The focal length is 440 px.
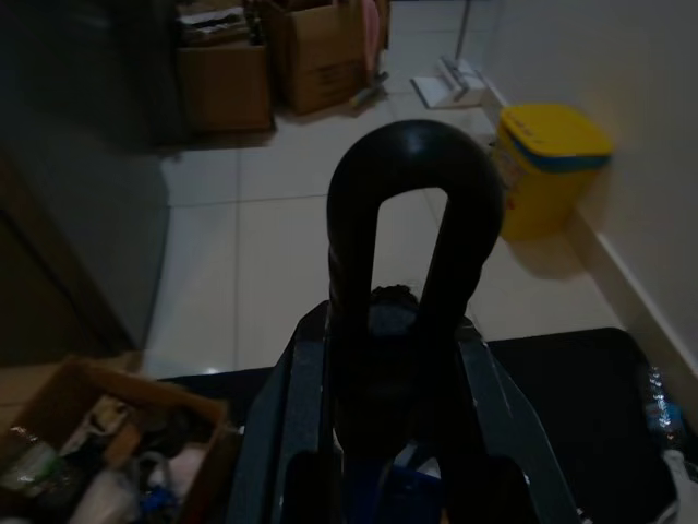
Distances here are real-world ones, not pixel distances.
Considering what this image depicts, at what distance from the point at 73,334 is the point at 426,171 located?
2.860 ft

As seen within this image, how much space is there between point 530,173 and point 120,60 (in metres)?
0.875

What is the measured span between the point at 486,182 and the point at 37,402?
0.752m

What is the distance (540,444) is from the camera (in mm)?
66

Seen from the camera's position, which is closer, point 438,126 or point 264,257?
point 438,126

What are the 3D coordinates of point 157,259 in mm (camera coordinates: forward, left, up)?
(958, 428, 9)

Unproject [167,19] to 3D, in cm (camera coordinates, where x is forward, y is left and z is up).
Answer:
(106.2, 45.4, 60.4)

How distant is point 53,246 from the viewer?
594 mm

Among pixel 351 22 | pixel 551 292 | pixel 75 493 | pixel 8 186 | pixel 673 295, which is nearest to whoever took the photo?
pixel 8 186

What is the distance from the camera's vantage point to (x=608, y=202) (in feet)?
3.121

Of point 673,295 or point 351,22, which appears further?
point 351,22

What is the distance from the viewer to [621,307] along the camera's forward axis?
926 mm

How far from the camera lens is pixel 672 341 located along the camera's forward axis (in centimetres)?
81.4

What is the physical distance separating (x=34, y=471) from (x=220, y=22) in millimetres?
1048

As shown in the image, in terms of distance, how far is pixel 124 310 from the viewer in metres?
0.767

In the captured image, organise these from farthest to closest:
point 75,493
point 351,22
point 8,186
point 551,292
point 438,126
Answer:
point 351,22 > point 551,292 > point 75,493 > point 8,186 > point 438,126

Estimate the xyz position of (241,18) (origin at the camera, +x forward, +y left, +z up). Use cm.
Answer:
(112.1, 28.5, 63.9)

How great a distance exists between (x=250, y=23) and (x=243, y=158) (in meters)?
0.353

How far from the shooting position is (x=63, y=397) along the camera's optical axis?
2.155 ft

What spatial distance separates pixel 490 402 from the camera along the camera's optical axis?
70 mm

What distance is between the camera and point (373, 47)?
1.312m

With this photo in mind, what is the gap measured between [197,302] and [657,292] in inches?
36.91

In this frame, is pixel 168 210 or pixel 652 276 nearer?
pixel 652 276
